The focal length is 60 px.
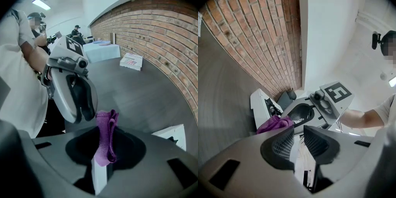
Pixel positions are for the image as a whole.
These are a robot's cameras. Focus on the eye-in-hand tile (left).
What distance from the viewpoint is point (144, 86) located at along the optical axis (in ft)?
0.920

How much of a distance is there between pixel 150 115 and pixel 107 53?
3.633 ft

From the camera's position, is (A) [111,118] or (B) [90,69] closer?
(A) [111,118]

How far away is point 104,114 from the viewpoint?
10.2 cm

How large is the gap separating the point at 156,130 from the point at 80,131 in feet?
0.967

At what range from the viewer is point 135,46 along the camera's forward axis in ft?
1.595

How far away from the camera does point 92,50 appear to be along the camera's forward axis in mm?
802

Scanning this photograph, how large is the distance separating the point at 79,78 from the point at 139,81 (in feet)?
1.142

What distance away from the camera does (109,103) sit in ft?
0.886

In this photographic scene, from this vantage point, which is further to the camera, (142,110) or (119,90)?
(119,90)

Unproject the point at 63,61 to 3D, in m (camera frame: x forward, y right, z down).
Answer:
(0.096, -0.072, -0.072)

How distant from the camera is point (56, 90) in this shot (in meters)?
0.073

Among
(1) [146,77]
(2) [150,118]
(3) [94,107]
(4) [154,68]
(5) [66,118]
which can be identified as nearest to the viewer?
(5) [66,118]

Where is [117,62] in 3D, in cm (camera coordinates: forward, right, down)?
(44.8, 16.0, -32.6)

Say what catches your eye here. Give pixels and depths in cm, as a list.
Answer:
- purple cloth (106,135): 8.6 cm

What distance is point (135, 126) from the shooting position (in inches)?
7.71

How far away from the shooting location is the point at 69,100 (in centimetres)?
7.4

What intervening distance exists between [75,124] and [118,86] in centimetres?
29.3
